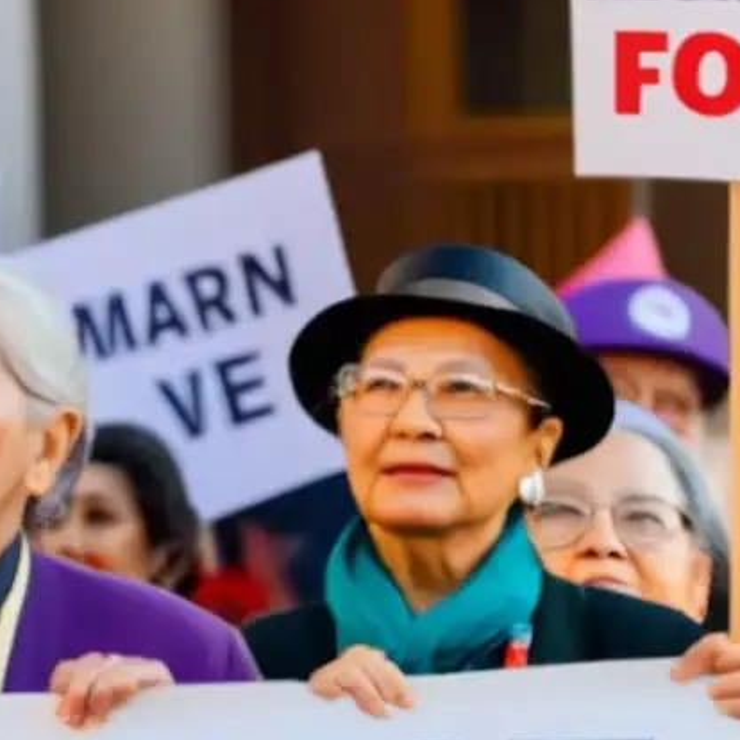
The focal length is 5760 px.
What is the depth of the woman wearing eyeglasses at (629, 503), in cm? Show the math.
Endpoints: (617, 402), (724, 630)
Actual size ~ 36.8 cm
Apparent size = sqrt((724 - 617)**2 + (630 - 402)**2) = 252 px
Depth = focal length * actual size / apparent size = 5760 * 36.8 / 252 = 841.1 cm
